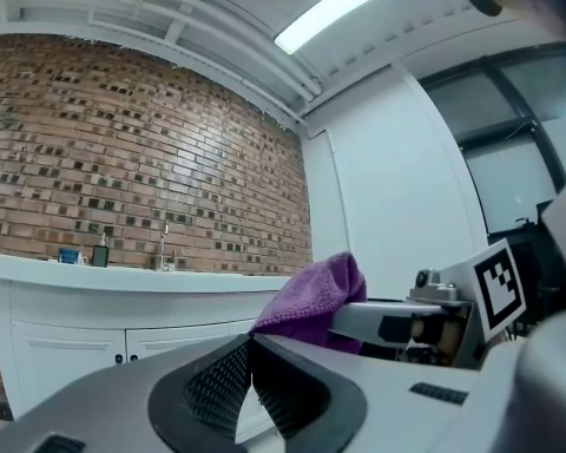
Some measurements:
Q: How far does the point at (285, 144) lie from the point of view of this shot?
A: about 1.840 metres
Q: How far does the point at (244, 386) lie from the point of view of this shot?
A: about 0.081 metres
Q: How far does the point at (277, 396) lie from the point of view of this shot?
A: about 0.069 metres
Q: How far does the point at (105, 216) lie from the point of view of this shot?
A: about 0.568 metres
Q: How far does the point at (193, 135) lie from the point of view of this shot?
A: about 1.033 metres
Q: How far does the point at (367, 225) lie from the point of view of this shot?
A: about 1.405 metres
